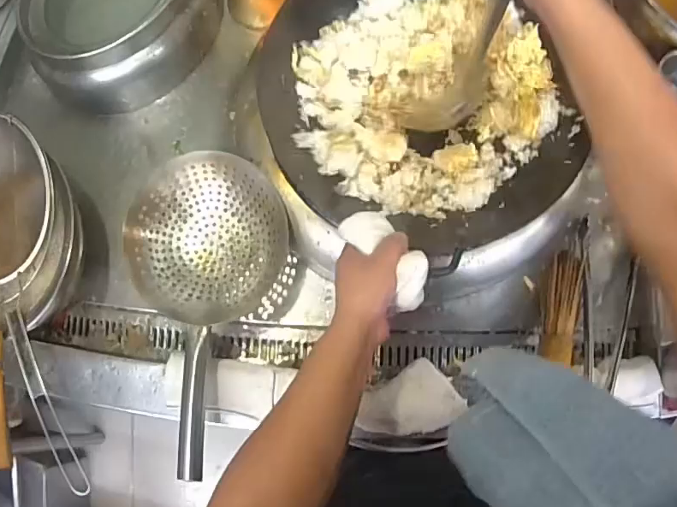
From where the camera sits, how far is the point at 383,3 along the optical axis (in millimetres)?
683

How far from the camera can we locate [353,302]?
511 millimetres

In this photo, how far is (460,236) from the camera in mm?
635

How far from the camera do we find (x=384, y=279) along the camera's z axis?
0.521 metres

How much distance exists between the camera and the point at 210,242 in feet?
2.505

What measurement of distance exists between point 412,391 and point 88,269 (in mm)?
537

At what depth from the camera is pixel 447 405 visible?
0.628 m

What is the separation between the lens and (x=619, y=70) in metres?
0.306

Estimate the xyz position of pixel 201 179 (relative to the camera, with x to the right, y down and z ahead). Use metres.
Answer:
(-0.201, -0.103, 0.743)

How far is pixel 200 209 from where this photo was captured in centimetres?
75.7

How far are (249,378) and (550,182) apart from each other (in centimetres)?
48.0

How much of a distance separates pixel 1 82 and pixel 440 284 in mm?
927

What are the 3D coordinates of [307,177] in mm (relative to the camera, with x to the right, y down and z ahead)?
(-39, -94, 652)

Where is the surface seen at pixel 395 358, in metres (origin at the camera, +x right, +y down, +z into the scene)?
(0.082, 0.157, 0.768)

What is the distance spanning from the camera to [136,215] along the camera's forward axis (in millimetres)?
723
